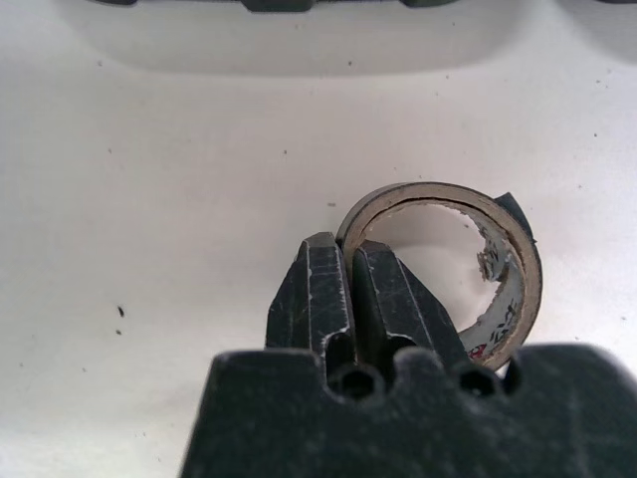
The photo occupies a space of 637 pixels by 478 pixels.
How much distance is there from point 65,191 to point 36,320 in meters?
0.03

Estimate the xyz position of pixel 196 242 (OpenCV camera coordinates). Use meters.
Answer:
(-0.032, 0.002, 0.107)

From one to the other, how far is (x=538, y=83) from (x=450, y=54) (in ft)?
0.10

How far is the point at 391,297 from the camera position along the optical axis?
0.251 feet

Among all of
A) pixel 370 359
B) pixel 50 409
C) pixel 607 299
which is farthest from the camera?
pixel 607 299

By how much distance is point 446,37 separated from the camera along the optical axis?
119 millimetres

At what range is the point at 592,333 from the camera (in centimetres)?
12.1

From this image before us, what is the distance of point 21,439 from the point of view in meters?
0.10

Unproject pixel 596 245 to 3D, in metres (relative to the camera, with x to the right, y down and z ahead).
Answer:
(0.089, 0.004, 0.123)

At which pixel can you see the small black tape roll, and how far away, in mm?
(498, 268), 113 mm

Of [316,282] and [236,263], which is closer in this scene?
[316,282]

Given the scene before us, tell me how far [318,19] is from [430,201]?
0.203 feet

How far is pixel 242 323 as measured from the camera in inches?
4.15

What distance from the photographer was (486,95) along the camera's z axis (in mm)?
120

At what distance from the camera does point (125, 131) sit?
4.17 inches

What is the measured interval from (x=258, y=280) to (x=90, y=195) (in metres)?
0.05

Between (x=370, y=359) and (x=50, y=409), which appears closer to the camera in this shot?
(x=370, y=359)

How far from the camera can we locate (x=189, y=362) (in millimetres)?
106
